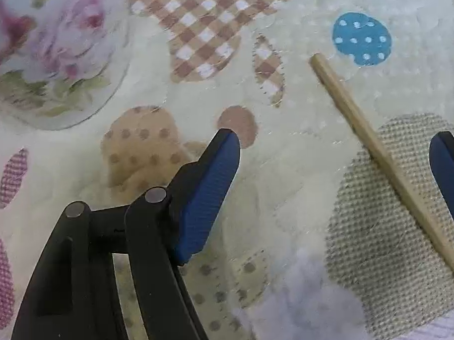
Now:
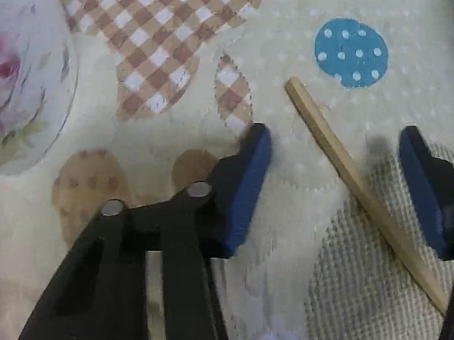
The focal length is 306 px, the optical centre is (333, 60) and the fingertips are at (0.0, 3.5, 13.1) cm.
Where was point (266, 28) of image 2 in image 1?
[293, 17]
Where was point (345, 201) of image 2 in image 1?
[359, 152]
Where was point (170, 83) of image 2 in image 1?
[217, 55]
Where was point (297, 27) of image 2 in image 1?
[318, 17]
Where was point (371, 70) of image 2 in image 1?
[378, 52]
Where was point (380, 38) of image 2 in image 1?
[385, 29]
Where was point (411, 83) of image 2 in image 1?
[411, 64]
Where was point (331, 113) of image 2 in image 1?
[347, 83]
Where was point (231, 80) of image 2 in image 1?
[266, 55]
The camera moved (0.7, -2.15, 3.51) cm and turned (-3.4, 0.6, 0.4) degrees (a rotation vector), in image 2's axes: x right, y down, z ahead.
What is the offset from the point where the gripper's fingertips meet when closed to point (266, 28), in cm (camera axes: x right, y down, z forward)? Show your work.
Same point in image 1: (293, 17)
Lens distortion: small
Without the rotation = (293, 17) rotated by (3.4, -0.6, -0.4) degrees = (289, -1)
Shift in y = -1 − 28 = -29 px
Pixels from centre = -1 − 60 = -61 px
Depth = (focal length × move down − pixels from centre × move ahead) / shift = (306 × (-2.15) − (-61) × 3.51) / (-29) = (-657.9 − (-214.11)) / (-29) = -443.79 / (-29) = 15.3 cm
Right of the camera = (x − centre x) × depth / focal length = (266 − 333) × 15.3 / 306 = -3.4 cm
Down from the camera = (y − centre y) × depth / focal length = (28 − 60) × 15.3 / 306 = -1.6 cm
Offset = (right, down, depth) − fingertips = (-3.4, -1.6, 15.3) − (0.0, 3.5, 13.1) = (-3.4, -5.1, 2.2) cm
Is that point where the fingertips would close? no
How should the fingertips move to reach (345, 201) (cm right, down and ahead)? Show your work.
Same point in image 1: (359, 152)
Lens distortion: too large to triangulate
Depth ≈ 11.9 cm
Right of the camera ≈ 0.5 cm
Down from the camera ≈ 5.9 cm
Offset = (right, down, depth) − fingertips = (0.5, 5.9, 11.9) − (0.0, 3.5, 13.1) = (0.5, 2.4, -1.2) cm
Is that point where the fingertips would close? no
